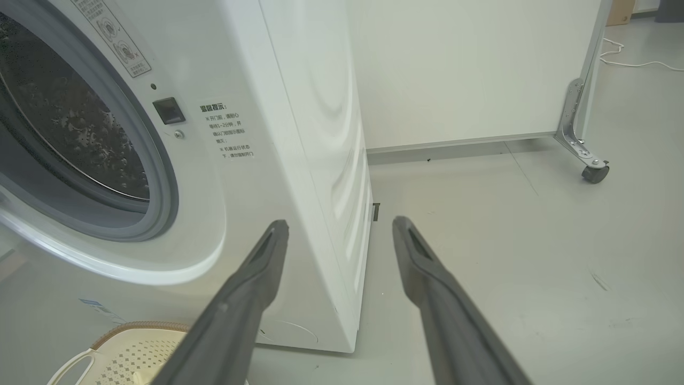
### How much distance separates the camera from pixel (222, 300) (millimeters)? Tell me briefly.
Pixel (222, 300) lies at roughly 72mm from the camera.

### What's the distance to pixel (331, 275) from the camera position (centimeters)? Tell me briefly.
In camera coordinates, pixel (331, 275) has a depth of 36.4cm.

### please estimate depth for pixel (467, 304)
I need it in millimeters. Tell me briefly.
The depth of pixel (467, 304) is 73mm.

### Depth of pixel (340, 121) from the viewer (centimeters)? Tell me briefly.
Pixel (340, 121) is at a depth of 44.1cm.

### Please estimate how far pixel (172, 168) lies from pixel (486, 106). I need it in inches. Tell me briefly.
Pixel (172, 168) and pixel (486, 106) are 34.6in apart.

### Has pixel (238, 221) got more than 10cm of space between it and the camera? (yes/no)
yes

